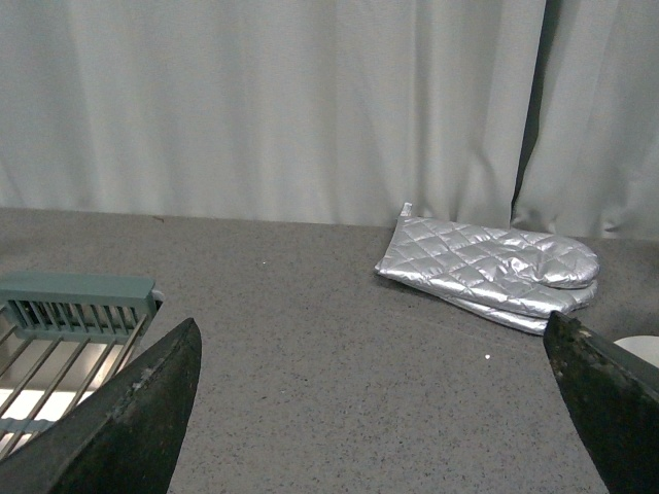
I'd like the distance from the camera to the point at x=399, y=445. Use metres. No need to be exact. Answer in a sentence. The scene depth at the point at x=399, y=445 is 0.35m.
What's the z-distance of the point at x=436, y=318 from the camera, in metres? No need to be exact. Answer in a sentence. By my estimate, the point at x=436, y=318 is 0.49m from the camera.
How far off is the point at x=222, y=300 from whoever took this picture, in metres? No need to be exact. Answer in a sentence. In camera coordinates, the point at x=222, y=300 has a depth of 0.50m.
